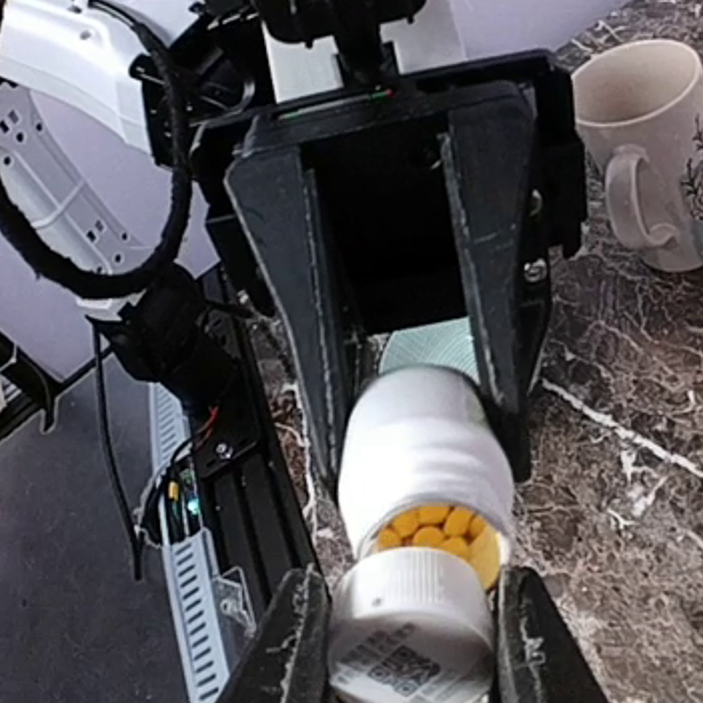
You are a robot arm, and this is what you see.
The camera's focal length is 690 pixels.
Suppose the frame were flipped horizontally; would the cap at x=411, y=625 then be leftward of the mug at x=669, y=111?
[A] no [B] yes
A
From which side should air be blown at the mug to move it away from the photo's middle, left or right?
[A] right [B] left
B
If y counts upward from the bottom of the image, does max(y of the cap at x=411, y=625, y of the mug) equal the y of the cap at x=411, y=625?
[A] no [B] yes
A
Moving straight at a fixed speed, which of the mug or the cap at x=411, y=625 would take the camera fewer seconds to touch?
[A] the cap [B] the mug
A
